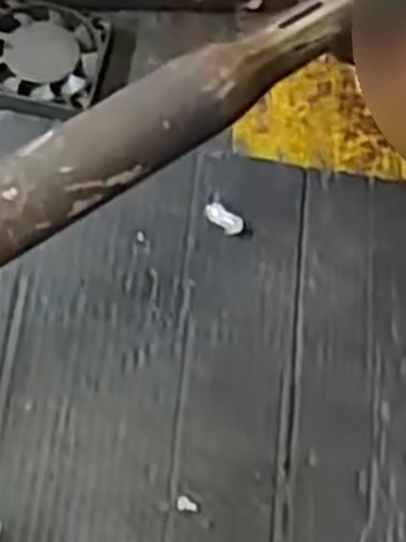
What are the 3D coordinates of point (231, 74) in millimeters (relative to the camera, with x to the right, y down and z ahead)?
(7, -45, 228)

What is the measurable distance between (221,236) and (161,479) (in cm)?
7.6

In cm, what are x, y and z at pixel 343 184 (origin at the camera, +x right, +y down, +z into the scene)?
(4.5, -2.8, 32.0)

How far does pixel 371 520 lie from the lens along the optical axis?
279 millimetres

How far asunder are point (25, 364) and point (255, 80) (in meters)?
0.11

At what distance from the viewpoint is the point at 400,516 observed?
0.920 ft

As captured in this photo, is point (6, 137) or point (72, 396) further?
point (6, 137)

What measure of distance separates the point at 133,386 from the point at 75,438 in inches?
0.85

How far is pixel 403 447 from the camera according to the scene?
287 millimetres

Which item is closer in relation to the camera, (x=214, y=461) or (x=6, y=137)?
(x=214, y=461)

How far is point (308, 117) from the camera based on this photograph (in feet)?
1.10

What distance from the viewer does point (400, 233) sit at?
0.31m

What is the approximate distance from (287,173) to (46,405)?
10.7 centimetres

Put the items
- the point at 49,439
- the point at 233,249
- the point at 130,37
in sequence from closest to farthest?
the point at 49,439 → the point at 233,249 → the point at 130,37

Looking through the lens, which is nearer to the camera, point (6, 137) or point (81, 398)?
point (81, 398)

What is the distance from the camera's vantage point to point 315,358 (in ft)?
0.97

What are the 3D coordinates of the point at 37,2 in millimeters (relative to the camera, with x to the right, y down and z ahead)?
(-55, -89, 325)

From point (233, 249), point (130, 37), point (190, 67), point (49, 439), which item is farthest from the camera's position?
point (130, 37)

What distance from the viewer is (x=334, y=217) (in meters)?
0.31

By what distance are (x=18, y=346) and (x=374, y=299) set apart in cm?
10.6

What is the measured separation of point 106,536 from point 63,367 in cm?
4.8

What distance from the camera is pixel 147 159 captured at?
8.72 inches

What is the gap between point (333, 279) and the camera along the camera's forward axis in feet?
1.00
